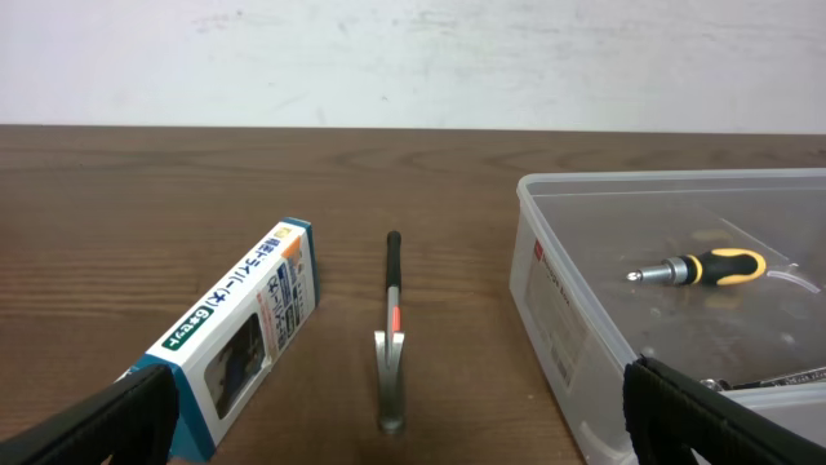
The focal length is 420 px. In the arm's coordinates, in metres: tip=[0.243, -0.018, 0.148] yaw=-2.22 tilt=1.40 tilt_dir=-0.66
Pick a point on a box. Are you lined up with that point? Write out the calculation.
Box: pixel (225, 342)
Spot straight below the gripper: below the image
Gap right in the image ≈ -0.093 m
Gap up in the image ≈ 0.086 m
Image right, in the arm's axes = (cos(yaw), sin(yaw)) = (cos(-2.22), sin(-2.22)) = (-0.605, -0.797)
Image up, in the arm's axes = (-sin(yaw), cos(yaw)) = (0.797, -0.605)
Move = gap right * image right + gap up * image up = -0.093 * (-0.605, -0.797) + 0.086 * (0.797, -0.605) = (0.125, 0.022) m
New position = tip + move = (0.243, -0.018) + (0.125, 0.022) = (0.368, 0.004) m
Length of the move = sqrt(0.125^2 + 0.022^2) = 0.127 m
Lined up (within 0.02 m)? 0.127 >= 0.02, so no
